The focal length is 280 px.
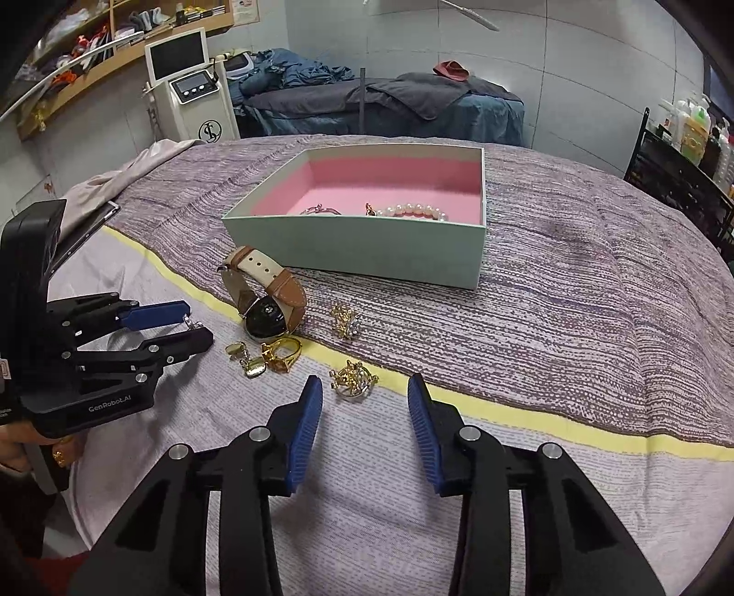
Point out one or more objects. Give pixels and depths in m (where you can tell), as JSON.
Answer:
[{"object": "watch", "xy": [268, 298]}, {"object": "screen", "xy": [191, 84]}, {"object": "tablet", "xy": [87, 234]}, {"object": "gold flower brooch", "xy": [353, 378], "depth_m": 0.141}, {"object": "gold ring", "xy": [282, 353]}, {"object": "pearl bracelet", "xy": [408, 212]}]

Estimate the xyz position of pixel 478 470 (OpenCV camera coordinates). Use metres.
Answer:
(0.029, 0.041, 0.060)

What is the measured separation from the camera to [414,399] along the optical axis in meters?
0.109

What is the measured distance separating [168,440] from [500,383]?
188 millimetres

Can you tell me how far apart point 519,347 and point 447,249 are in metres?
0.071

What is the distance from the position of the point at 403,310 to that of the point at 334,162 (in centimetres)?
21.1

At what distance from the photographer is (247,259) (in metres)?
0.144

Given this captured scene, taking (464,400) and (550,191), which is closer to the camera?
(464,400)

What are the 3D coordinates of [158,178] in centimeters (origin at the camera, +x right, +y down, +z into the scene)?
(-46.0, -28.8, 44.6)

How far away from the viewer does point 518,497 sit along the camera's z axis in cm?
9.0

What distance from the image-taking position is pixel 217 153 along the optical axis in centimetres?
47.9

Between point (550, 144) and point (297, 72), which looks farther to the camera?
point (297, 72)

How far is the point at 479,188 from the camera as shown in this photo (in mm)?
253

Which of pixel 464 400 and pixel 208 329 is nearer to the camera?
pixel 464 400

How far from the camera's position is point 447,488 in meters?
0.061

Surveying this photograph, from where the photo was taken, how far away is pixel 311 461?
4.58 inches

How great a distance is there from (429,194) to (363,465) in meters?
0.249

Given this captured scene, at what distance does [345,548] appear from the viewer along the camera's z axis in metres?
0.086
